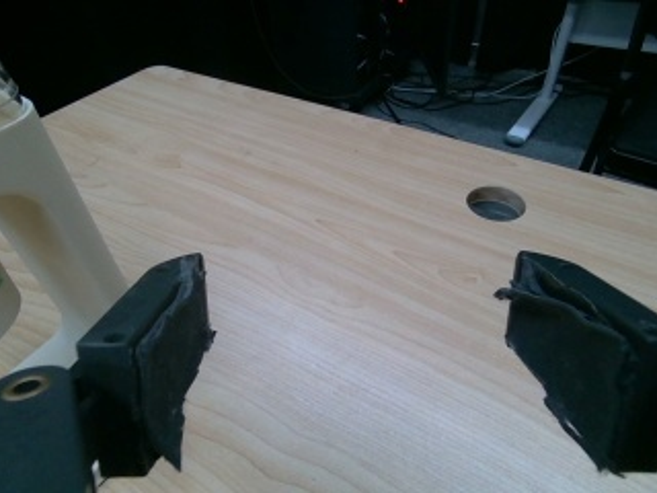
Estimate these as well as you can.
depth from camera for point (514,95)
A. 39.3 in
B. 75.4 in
B.
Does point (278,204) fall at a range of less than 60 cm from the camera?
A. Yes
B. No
A.
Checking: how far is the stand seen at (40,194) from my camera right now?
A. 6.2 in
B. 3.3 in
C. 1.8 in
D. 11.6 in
A.
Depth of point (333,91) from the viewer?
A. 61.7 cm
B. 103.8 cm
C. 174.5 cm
C.
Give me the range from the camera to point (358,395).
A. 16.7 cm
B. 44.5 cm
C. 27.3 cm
C.
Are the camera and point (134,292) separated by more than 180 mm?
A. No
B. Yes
A.
